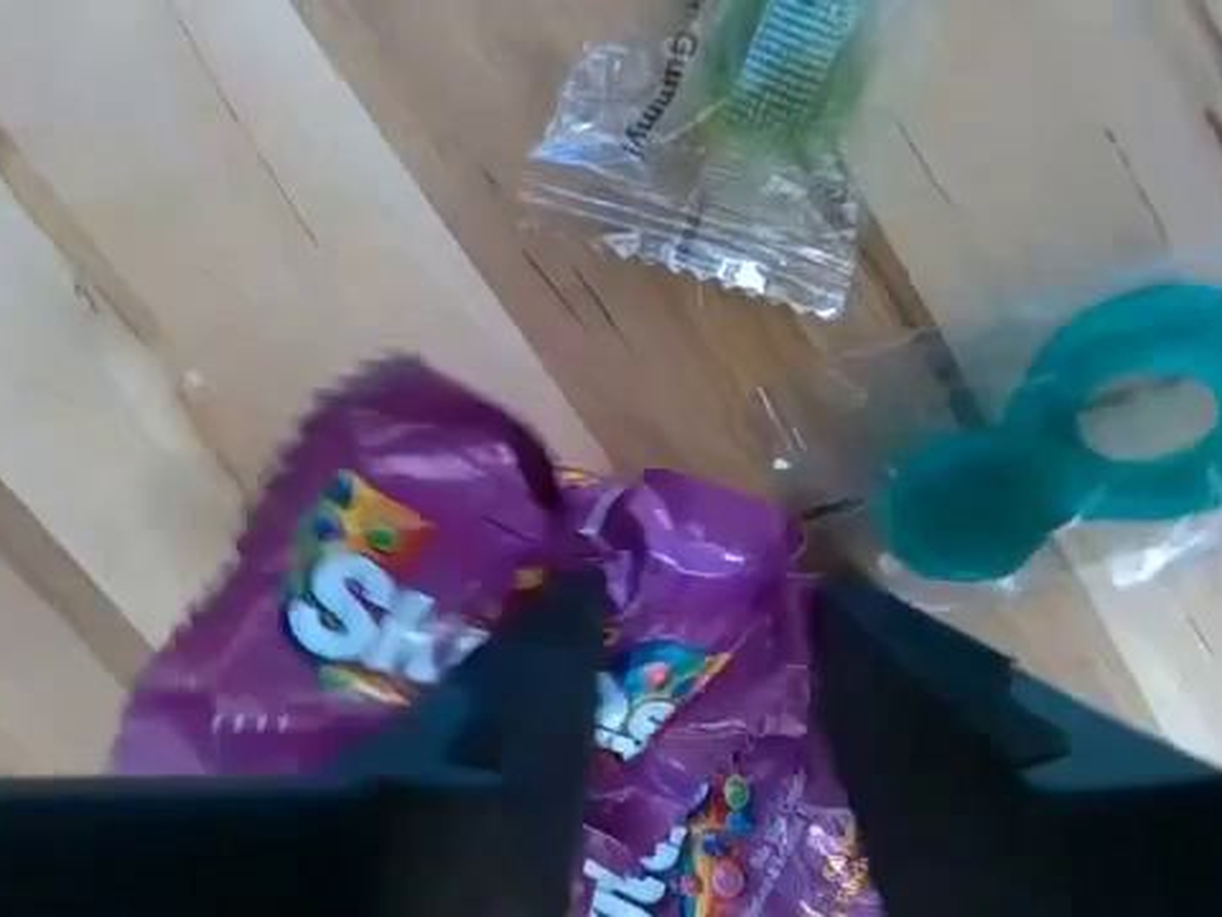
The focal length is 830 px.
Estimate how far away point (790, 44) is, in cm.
8.6
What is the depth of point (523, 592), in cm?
10.3
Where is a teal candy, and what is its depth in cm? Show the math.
Position in the image: (994, 485)
Edges: (1064, 329), (1125, 521)
Apparent span = √((1125 − 1064)² + (521 − 329)²) = 201 px
Physical span ≈ 2.3 cm
Distance from the camera = focal length × physical span ÷ apparent span = 830 × 2.3 ÷ 201 = 9.5 cm
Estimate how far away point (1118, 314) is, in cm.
9.1
